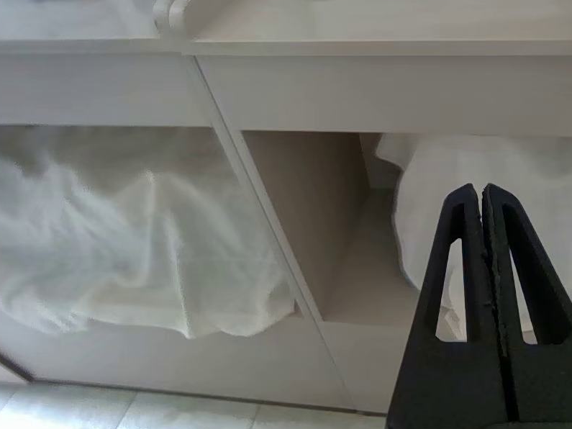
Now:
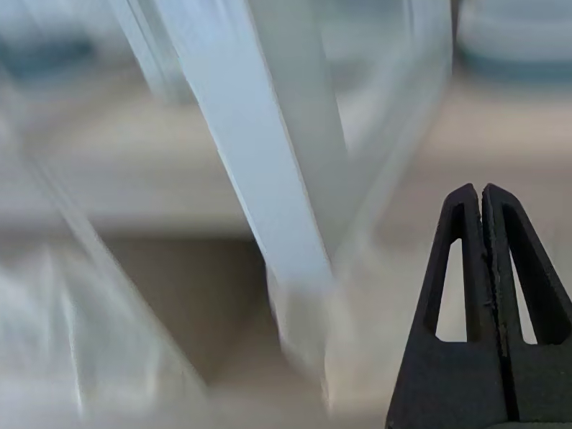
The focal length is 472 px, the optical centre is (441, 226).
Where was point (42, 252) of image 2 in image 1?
[142, 167]
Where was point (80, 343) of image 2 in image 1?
[183, 271]
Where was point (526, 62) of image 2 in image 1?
out of view
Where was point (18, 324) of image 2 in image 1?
[111, 251]
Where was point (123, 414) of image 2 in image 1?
[220, 345]
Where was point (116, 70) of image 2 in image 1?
out of view
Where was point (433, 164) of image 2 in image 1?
out of view
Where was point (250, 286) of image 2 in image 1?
[350, 214]
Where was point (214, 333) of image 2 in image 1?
[326, 262]
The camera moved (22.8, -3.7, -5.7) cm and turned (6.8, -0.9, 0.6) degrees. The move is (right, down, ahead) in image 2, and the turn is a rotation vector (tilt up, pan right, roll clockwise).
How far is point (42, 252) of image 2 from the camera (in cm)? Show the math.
Same point in image 1: (142, 167)
Lens distortion: small
With the camera's turn undone = (142, 167) rotated by (-6.8, 0.9, -0.6) degrees = (154, 227)
Shift in x = 154 - 42 = 112 px
Pixels from centre = 154 - 441 = -287 px
Depth = (focal length * move right - pixels from centre * move ahead) / shift = (472 * 22.8 - (-287) * (-5.7)) / 112 = (10761.6 - 1635.9) / 112 = 9125.7 / 112 = 81.5 cm
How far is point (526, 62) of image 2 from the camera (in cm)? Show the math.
Same point in image 1: out of view, so can't triangulate
Depth ≈ 50.6 cm
